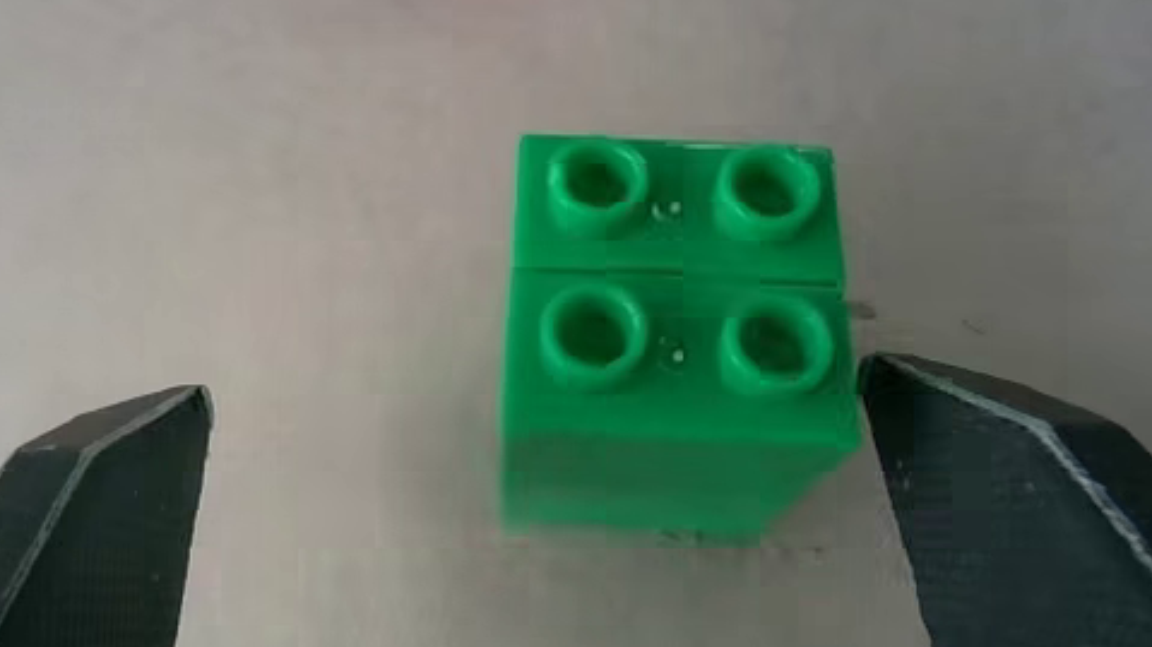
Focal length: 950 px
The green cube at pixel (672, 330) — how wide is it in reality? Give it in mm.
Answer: Approximately 31 millimetres.
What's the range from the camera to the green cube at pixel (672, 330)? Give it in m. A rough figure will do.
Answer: That's 0.09 metres.
